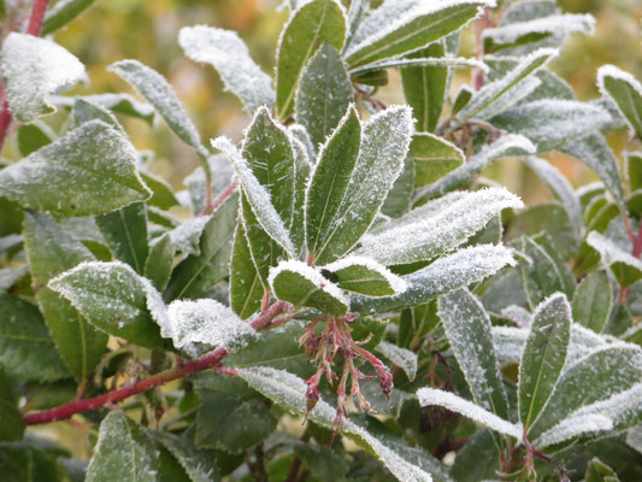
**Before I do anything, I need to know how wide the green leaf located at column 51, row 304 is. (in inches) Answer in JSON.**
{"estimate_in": 1.1}

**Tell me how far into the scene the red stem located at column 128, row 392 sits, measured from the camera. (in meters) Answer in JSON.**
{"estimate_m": 0.429}

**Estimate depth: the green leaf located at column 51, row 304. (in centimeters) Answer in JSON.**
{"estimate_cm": 44.3}

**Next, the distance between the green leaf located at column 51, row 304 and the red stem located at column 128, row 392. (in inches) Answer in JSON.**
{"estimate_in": 1.9}

